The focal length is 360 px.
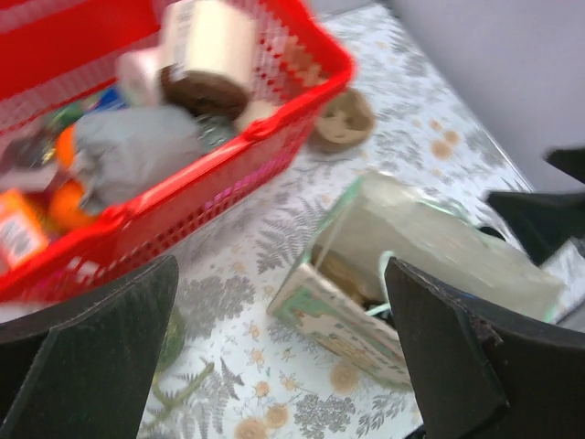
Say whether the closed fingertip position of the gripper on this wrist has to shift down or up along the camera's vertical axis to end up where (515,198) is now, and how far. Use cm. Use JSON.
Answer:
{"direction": "up", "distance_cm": 3.9}

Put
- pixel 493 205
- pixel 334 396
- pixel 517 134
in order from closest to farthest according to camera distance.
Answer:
pixel 493 205 < pixel 334 396 < pixel 517 134

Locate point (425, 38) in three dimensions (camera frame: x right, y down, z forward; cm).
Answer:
(30.6, -40.2, 77.6)

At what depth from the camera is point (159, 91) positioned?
461 mm

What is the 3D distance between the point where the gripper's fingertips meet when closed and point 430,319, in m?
0.063

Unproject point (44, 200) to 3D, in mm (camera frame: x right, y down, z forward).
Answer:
(-311, -28, 458)

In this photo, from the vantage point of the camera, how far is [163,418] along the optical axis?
460mm

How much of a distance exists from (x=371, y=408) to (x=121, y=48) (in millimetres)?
626

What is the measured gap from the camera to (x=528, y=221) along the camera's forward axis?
300 millimetres

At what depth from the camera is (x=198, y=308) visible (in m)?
0.513

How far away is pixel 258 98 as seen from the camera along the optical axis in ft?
1.814

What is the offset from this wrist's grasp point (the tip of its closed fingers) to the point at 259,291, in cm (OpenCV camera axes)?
(-3.8, 8.4, 38.3)

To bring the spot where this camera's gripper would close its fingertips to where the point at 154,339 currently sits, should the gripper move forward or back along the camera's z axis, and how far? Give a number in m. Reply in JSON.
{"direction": "back", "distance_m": 0.024}

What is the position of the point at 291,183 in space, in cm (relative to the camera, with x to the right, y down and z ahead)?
(1.0, -6.6, 60.2)

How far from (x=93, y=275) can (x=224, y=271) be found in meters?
0.184

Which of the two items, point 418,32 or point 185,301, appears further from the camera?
point 418,32

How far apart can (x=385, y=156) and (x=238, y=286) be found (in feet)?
1.139

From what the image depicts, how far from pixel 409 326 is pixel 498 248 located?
9.60 inches

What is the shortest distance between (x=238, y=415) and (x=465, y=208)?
50.0 centimetres

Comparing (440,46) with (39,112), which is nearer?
(39,112)

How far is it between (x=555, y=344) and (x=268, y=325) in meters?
0.479

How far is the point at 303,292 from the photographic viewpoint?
0.332m

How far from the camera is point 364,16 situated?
2.501ft

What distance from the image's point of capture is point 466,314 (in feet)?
0.286

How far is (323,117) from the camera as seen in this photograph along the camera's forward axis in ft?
2.044

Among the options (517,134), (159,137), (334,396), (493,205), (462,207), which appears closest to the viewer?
(493,205)

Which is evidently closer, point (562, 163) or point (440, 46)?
point (562, 163)
